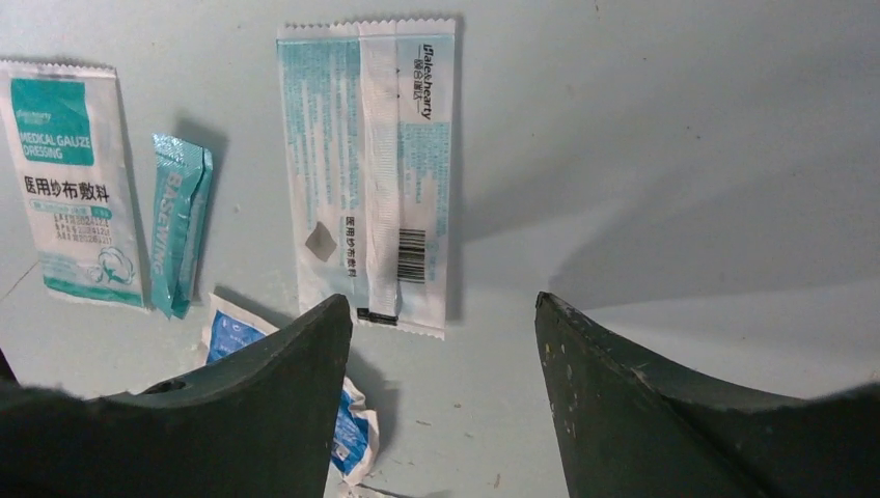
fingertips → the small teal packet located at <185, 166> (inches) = 4.3
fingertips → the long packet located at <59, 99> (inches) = 6.7
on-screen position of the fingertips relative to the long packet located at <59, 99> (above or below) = below
